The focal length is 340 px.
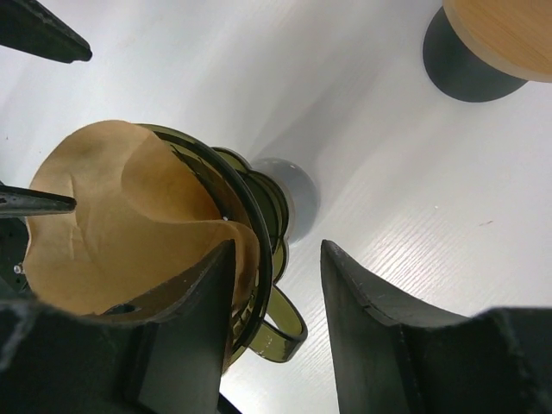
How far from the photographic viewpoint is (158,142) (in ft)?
0.407

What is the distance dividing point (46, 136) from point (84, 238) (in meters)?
0.332

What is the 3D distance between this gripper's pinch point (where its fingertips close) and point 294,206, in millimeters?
174

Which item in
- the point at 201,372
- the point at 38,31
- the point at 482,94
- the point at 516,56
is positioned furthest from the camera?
the point at 482,94

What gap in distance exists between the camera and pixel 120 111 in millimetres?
357

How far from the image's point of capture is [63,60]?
0.127 meters

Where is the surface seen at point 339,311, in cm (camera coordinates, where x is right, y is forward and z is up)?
(2.0, 10.5, -3.3)

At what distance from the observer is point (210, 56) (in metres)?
0.328

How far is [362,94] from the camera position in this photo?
0.298 meters

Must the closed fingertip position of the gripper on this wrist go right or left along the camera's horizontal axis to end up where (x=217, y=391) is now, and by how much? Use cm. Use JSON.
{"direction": "left", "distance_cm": 1.8}

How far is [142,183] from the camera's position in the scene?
0.125m

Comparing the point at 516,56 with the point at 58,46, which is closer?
the point at 58,46

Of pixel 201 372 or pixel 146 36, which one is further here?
pixel 146 36

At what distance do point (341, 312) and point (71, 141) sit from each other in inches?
4.48

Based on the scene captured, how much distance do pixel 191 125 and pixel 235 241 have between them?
0.803ft

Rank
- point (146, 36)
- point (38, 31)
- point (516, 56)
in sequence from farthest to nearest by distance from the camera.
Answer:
1. point (146, 36)
2. point (516, 56)
3. point (38, 31)

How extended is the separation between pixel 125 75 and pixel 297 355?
1.110ft

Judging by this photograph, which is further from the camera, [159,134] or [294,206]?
[294,206]

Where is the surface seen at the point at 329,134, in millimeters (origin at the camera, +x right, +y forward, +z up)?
(50, 308, 65)

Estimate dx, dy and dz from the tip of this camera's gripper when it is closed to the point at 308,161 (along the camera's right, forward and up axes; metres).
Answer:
(0.032, 0.166, 0.058)

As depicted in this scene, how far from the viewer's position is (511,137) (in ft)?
0.901

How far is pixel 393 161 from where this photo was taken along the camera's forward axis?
29.8 centimetres

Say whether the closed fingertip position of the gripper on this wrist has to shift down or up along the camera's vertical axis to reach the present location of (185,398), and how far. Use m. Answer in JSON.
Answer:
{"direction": "down", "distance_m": 0.027}

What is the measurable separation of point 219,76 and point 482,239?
0.928ft

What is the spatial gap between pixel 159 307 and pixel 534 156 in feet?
1.033

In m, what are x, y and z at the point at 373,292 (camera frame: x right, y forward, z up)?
(0.026, 0.087, -0.023)

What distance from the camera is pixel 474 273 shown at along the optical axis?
11.51 inches
